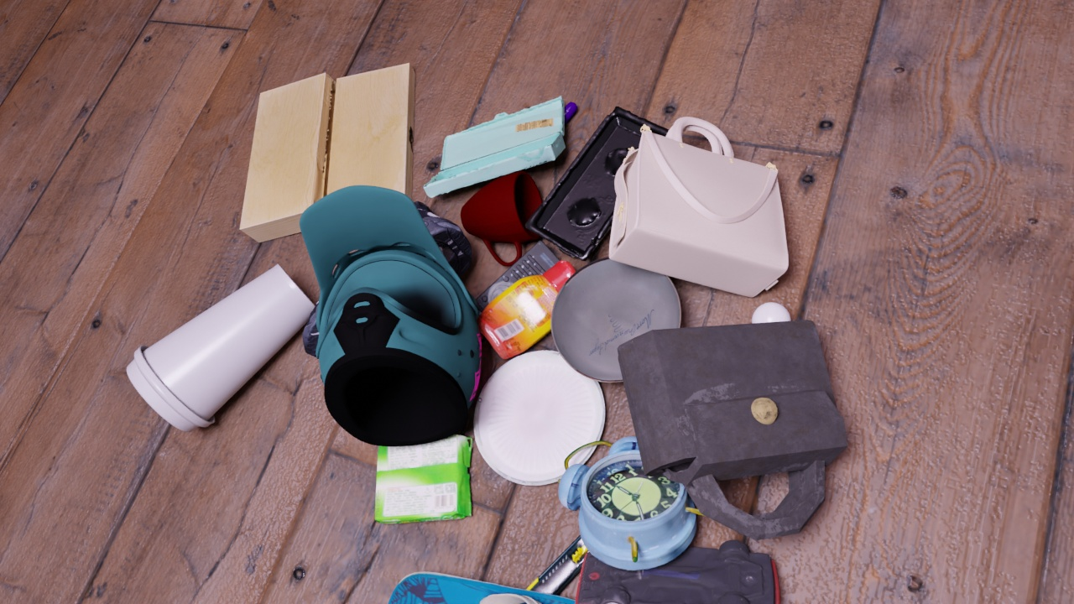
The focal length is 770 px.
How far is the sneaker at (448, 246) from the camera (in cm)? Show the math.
Opposite edges: (442, 217), (312, 355)
Actual span parallel to the image plane: about 24.5 cm
Apparent span = sqrt((442 - 312)^2 + (355 - 217)^2) = 190 px
Depth = focal length * actual span / apparent span = 770 * 24.5 / 190 = 99.3 cm
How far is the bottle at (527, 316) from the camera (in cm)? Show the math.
Opposite edges: (487, 340), (575, 269)
Actual span parallel to the image plane: about 13.4 cm
Apparent span = sqrt((575 - 487)^2 + (340 - 269)^2) = 113 px
Depth = focal length * actual span / apparent span = 770 * 13.4 / 113 = 91.3 cm
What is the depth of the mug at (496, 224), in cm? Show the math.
Opposite edges: (530, 175), (471, 235)
Actual span parallel to the image plane: about 10.5 cm
Apparent span = sqrt((530 - 471)^2 + (235 - 175)^2) = 84 px
Depth = focal length * actual span / apparent span = 770 * 10.5 / 84 = 96.2 cm
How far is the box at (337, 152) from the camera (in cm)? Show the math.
Opposite edges: (298, 81), (296, 233)
Actual span parallel to the image plane: about 22.3 cm
Apparent span = sqrt((298 - 296)^2 + (233 - 81)^2) = 152 px
Depth = focal length * actual span / apparent span = 770 * 22.3 / 152 = 113.0 cm
